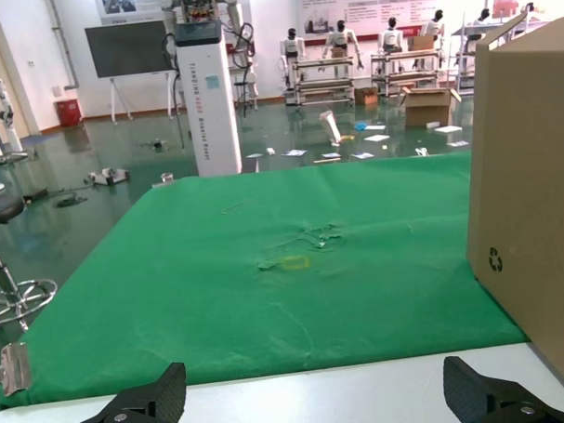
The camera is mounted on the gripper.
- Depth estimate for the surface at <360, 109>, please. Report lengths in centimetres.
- 580 cm
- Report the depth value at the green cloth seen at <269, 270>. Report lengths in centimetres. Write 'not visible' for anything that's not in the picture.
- 46 cm
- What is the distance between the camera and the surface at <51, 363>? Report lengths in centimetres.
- 34 cm
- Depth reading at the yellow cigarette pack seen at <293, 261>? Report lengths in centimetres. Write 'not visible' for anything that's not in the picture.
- not visible
